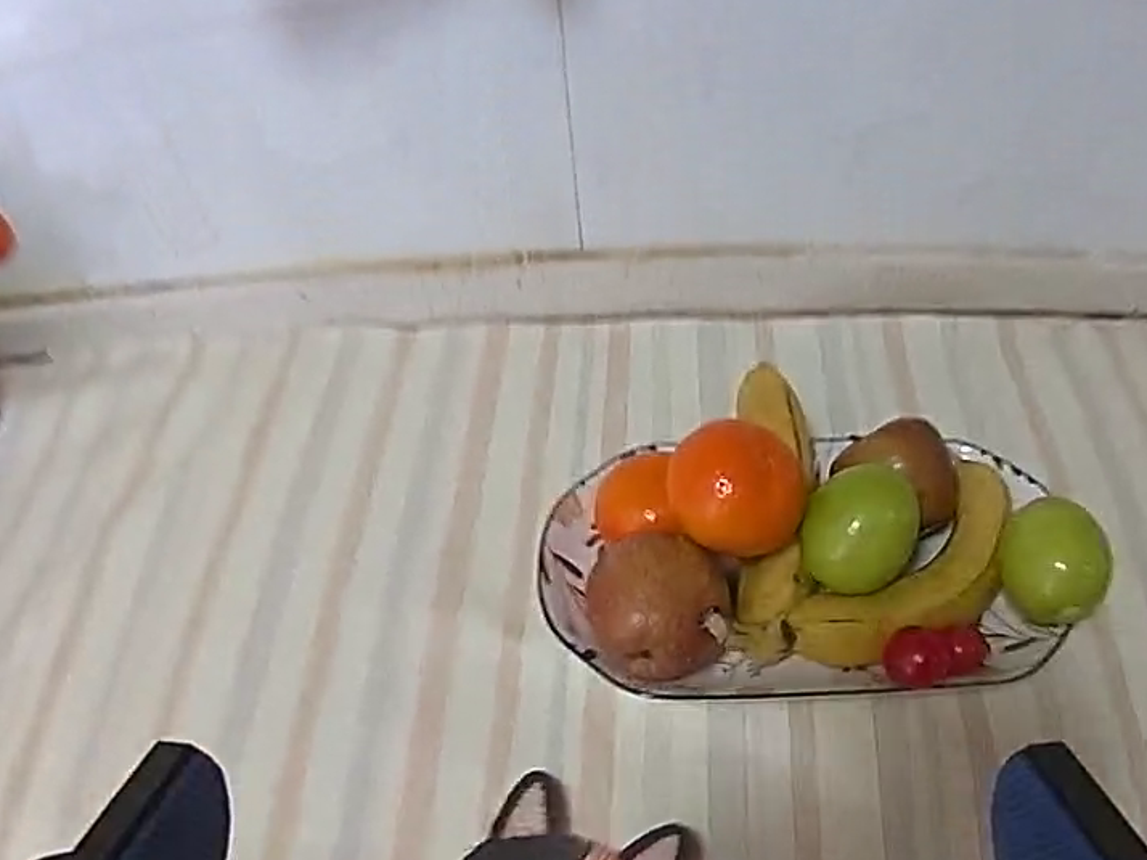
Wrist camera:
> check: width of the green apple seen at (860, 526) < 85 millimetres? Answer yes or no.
Yes.
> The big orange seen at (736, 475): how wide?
Approximately 62 millimetres.
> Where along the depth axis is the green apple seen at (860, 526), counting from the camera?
Approximately 431 millimetres.
